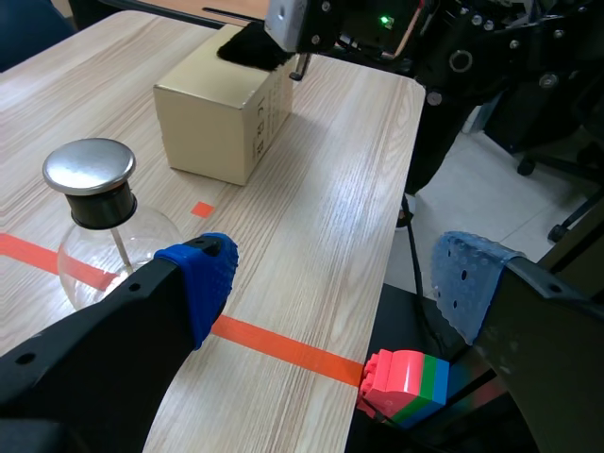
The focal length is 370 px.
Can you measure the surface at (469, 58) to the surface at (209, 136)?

9.9 inches

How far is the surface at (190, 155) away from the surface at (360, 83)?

13.3 inches

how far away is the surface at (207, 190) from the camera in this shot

16.5 inches

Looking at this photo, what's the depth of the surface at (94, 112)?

19.0 inches

